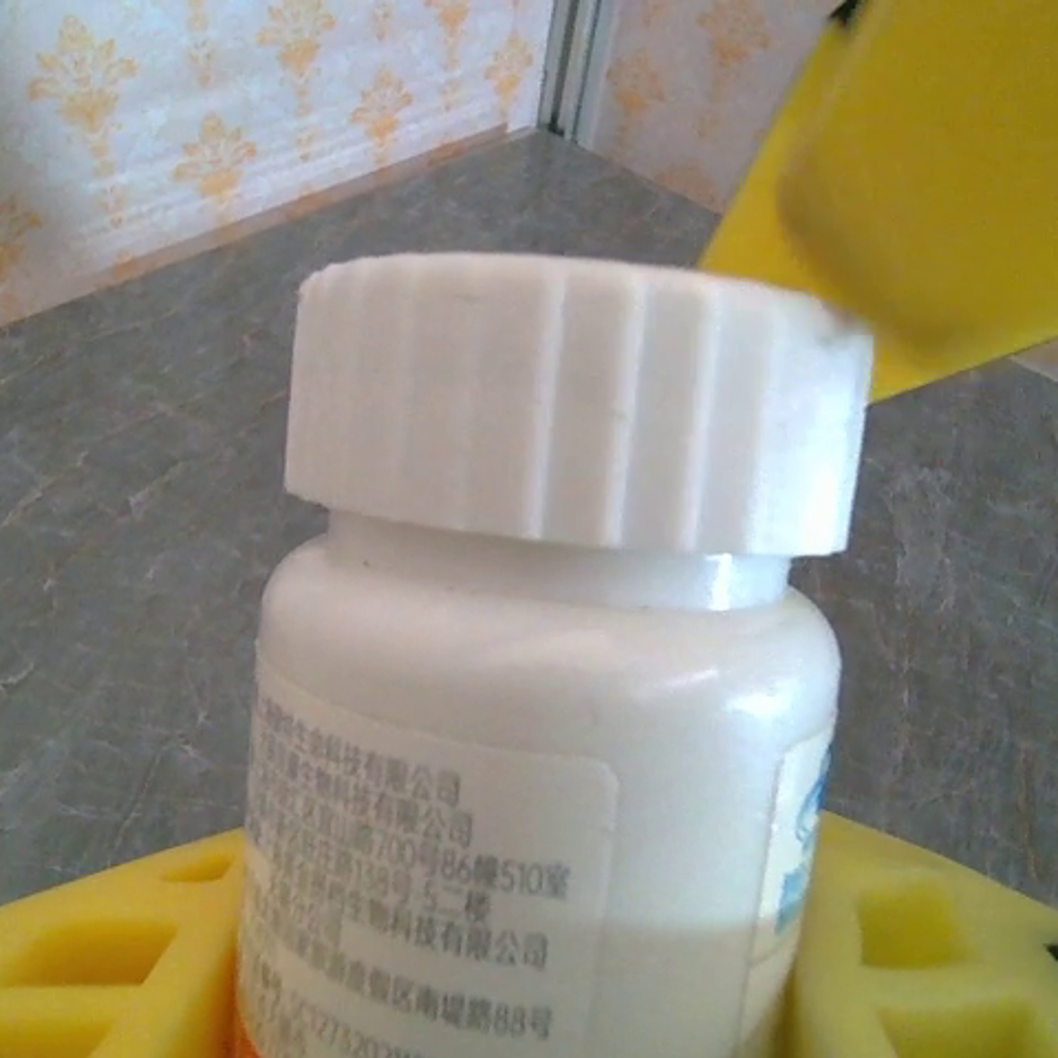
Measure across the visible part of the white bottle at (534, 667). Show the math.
Actual size ≈ 4.3 cm
Edges: (256, 641), (836, 697)
Apparent size = sqrt((836 - 256)^2 + (697 - 641)^2) = 583 px
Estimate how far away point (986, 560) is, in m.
0.420
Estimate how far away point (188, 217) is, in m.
0.527
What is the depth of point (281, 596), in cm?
6.4
